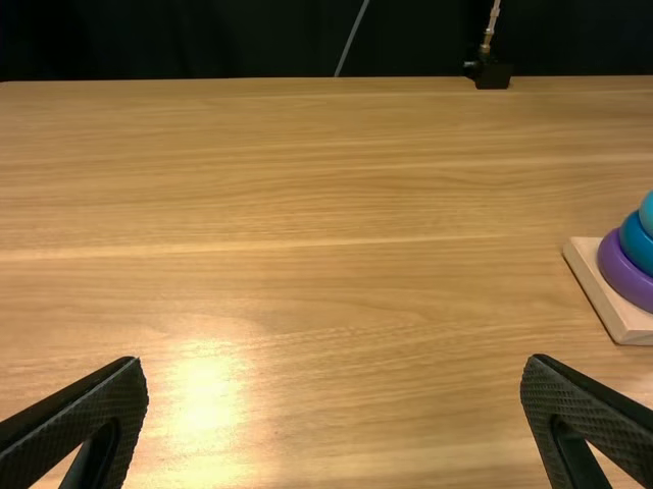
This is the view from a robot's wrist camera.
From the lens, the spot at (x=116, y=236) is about 31.5 cm away.
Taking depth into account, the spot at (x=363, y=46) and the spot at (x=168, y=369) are 51.9 cm apart.
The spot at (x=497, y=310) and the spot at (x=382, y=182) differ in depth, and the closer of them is the spot at (x=497, y=310).
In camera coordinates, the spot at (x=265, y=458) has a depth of 19.5 cm.
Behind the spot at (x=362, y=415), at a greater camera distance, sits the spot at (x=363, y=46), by 36.4 cm.
